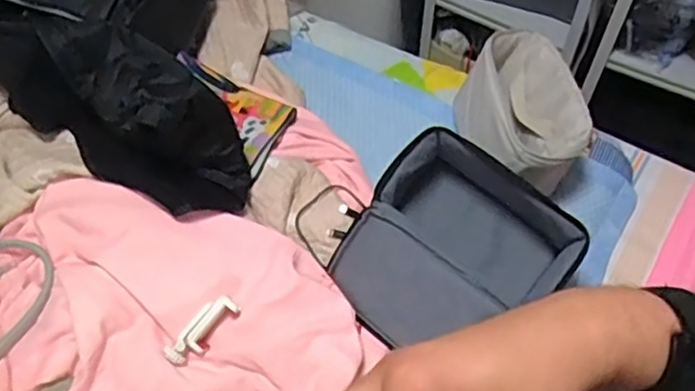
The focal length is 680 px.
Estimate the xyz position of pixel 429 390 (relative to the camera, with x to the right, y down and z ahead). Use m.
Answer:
(0.036, 0.086, 0.297)

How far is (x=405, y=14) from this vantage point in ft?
6.03

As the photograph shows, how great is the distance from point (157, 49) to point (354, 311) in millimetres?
428

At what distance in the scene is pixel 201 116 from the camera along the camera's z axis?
90.1 cm

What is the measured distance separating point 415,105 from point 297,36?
10.56 inches

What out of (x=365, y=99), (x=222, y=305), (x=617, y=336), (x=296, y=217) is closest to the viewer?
(x=617, y=336)

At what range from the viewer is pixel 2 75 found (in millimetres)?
1013

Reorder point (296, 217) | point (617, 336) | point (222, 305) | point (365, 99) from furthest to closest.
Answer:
point (365, 99), point (296, 217), point (222, 305), point (617, 336)

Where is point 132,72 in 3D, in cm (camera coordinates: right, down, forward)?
(-27.6, -15.7, 86.5)

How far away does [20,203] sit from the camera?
95.5cm

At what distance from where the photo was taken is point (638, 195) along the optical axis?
1042mm

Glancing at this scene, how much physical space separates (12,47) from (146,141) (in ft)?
0.81

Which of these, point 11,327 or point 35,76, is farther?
point 35,76

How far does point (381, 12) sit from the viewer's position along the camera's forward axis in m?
1.93

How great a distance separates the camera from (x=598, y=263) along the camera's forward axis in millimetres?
1005

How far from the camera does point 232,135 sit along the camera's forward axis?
0.92 m

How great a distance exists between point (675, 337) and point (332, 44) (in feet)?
3.22

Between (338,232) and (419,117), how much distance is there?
28.2 centimetres

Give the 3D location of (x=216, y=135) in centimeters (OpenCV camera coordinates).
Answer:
(-17.8, -8.1, 91.6)

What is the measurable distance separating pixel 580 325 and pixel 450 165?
26.20 inches

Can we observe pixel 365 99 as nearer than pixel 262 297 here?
No

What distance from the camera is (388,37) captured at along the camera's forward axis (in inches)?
79.32
